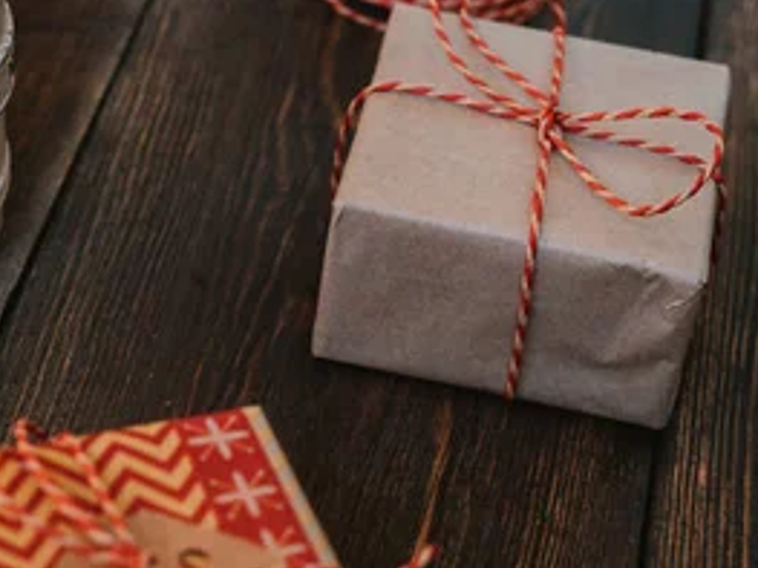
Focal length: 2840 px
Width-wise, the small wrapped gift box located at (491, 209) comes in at 10 cm.
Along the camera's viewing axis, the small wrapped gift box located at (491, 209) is 75 cm out.
